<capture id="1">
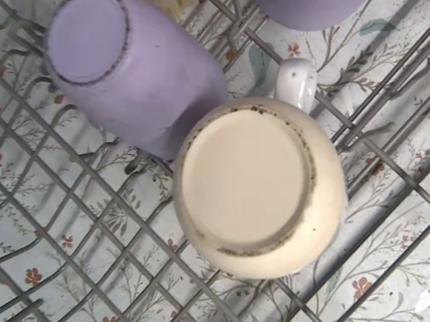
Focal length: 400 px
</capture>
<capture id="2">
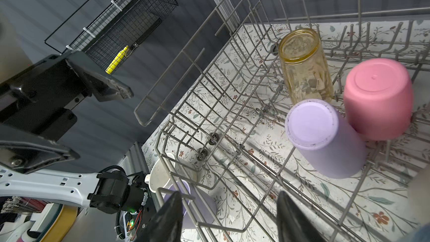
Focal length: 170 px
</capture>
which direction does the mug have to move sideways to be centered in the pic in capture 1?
right
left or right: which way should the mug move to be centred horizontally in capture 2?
left
